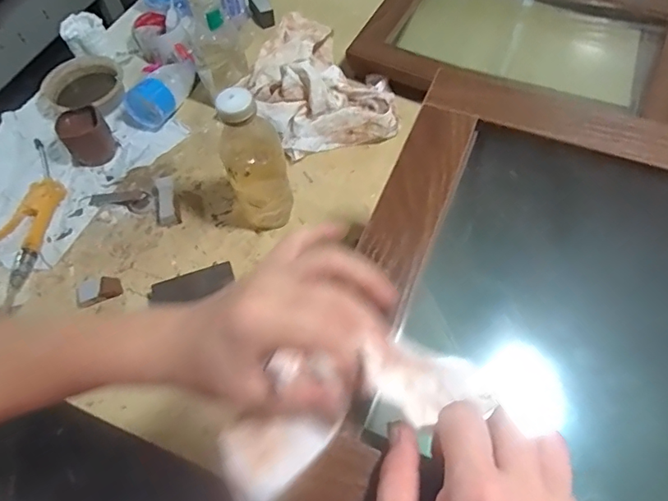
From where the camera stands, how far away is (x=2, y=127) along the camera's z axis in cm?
81.2

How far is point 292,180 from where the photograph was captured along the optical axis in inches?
27.94

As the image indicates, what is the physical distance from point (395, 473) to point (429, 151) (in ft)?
0.74

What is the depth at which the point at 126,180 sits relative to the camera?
0.72 meters

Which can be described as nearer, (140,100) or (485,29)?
(140,100)

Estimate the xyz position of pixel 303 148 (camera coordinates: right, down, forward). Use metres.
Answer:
(-0.045, -0.152, 0.717)

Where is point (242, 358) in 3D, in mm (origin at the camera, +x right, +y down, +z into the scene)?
(-49, 57, 262)

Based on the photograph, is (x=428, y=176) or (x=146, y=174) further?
(x=146, y=174)

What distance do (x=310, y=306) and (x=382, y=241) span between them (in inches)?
3.50

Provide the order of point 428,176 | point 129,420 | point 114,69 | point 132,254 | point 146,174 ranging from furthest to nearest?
point 114,69 → point 146,174 → point 132,254 → point 129,420 → point 428,176

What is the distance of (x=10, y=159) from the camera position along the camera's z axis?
0.79 m

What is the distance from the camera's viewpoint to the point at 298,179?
2.338ft

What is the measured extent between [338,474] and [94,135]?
648 millimetres

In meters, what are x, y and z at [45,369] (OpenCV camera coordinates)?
(-0.175, 0.071, 0.300)

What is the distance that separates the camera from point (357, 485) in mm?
256

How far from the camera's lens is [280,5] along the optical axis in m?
0.87

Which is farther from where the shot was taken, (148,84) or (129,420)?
(148,84)

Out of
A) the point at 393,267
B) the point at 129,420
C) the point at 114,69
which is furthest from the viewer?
the point at 114,69

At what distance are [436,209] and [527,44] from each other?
1362 millimetres

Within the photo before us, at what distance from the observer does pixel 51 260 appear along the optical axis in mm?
683

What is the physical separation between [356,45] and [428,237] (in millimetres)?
536

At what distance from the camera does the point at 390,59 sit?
30.30 inches

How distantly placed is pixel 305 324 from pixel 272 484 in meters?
0.08
